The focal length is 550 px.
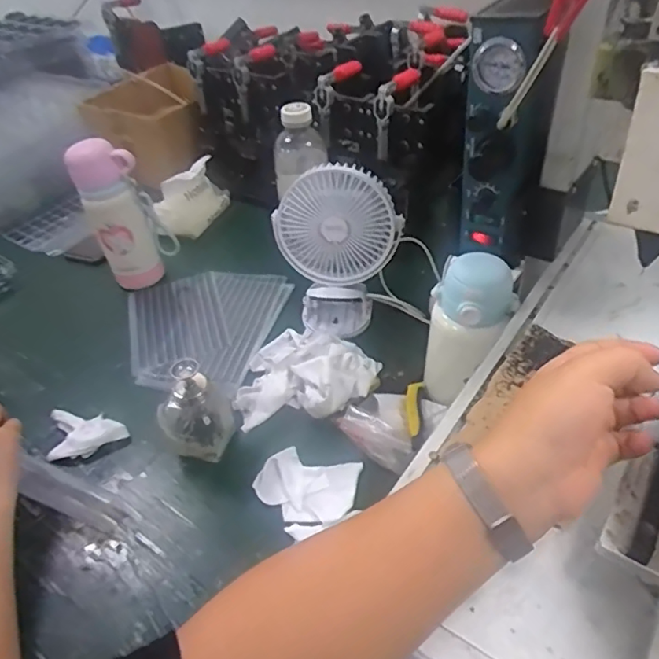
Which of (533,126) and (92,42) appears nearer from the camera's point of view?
(533,126)

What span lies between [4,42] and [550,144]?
1.435 metres

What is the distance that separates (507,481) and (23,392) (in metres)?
0.647

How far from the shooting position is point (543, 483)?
0.275 meters

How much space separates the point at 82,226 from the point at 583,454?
3.174ft

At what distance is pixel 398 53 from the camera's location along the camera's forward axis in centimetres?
100.9

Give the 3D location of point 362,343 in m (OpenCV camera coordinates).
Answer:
(0.042, 0.018, 0.707)

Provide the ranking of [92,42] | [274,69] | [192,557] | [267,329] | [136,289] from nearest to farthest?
[192,557] < [267,329] < [136,289] < [274,69] < [92,42]

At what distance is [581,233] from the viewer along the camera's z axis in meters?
0.620

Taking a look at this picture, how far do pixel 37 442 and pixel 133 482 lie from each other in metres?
0.150

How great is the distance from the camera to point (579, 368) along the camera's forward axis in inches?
10.99

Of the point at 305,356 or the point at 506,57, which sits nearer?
the point at 506,57

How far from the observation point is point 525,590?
0.330 m

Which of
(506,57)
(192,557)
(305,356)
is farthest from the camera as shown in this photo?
(305,356)

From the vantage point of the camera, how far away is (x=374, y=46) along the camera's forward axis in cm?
107.1

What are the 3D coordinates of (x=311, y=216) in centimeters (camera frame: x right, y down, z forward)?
(-2.3, -14.3, 69.7)

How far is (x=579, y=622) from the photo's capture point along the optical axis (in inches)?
12.52

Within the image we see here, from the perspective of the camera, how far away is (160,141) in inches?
43.22

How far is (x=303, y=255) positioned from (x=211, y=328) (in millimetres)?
172

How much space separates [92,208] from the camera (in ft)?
2.542

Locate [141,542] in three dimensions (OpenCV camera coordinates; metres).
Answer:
(-0.180, 0.204, 0.528)

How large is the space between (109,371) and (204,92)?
53.2cm

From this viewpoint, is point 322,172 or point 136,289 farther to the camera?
point 136,289
